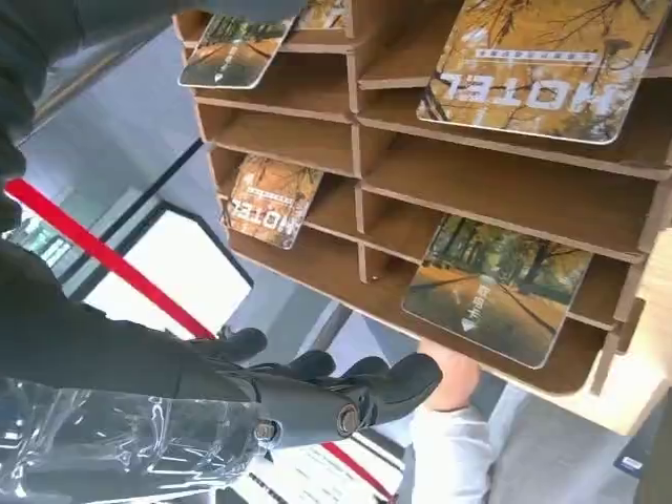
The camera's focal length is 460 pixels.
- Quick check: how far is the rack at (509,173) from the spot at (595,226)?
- about 1.3 inches
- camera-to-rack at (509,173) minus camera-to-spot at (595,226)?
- about 0.9 inches
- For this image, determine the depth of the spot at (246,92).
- about 7.7 inches
